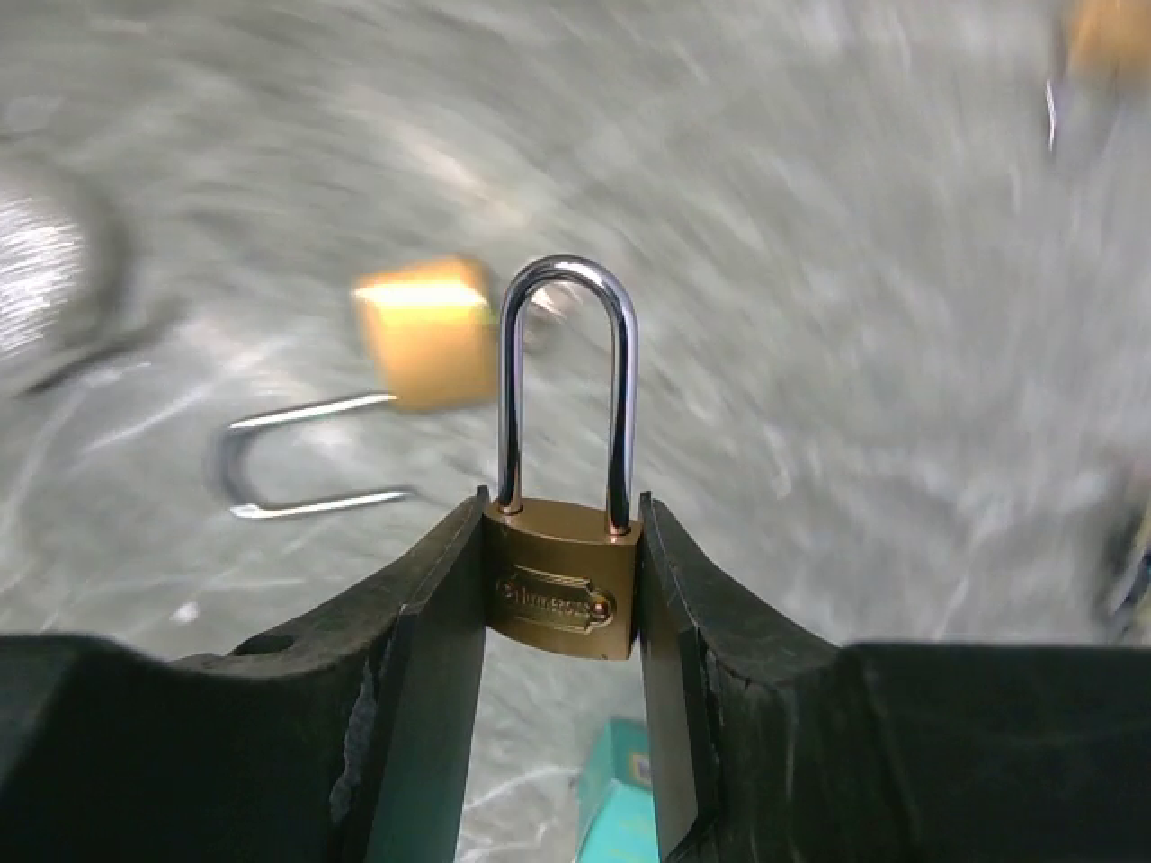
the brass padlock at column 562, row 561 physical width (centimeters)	2.5
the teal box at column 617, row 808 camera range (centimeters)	26.3
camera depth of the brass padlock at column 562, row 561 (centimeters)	12.7
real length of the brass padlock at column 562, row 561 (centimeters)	7.2
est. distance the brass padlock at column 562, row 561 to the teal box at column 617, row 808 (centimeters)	18.1
